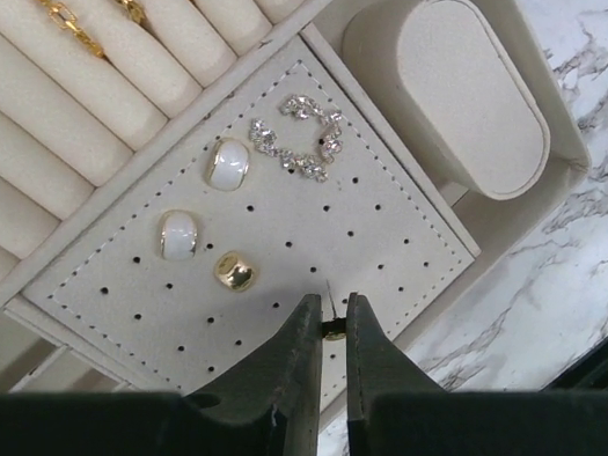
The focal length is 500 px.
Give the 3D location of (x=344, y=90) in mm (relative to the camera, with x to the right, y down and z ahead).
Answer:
(12, -40, 145)

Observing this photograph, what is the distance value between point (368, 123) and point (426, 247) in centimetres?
4.7

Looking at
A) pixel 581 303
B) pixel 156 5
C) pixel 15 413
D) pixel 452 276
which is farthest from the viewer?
pixel 581 303

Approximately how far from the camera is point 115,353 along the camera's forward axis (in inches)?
5.90

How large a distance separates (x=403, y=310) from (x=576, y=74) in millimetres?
176

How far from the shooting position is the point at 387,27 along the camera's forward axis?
0.456 ft

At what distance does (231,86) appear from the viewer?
13.4cm

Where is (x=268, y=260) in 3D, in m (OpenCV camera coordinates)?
(-0.010, 0.010, 0.155)

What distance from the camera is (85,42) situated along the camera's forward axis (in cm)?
12.9

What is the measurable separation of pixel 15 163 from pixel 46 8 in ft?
0.127

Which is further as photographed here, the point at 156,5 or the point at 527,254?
the point at 527,254

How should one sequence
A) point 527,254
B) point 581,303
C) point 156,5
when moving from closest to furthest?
1. point 156,5
2. point 527,254
3. point 581,303

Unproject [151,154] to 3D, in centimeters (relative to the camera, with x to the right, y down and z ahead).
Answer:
(-3.9, -1.9, 13.5)

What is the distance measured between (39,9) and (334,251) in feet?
0.323

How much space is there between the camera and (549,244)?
0.943 feet

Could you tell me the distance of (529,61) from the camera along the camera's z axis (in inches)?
5.84

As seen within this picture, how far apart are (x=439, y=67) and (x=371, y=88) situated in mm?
21

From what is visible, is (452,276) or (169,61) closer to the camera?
(169,61)

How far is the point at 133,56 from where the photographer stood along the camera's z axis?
0.135 m

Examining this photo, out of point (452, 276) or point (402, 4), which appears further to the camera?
point (452, 276)

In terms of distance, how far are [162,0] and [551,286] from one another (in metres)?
0.271

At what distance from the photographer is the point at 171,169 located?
5.52 inches

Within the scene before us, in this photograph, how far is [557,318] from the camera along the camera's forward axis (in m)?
0.311
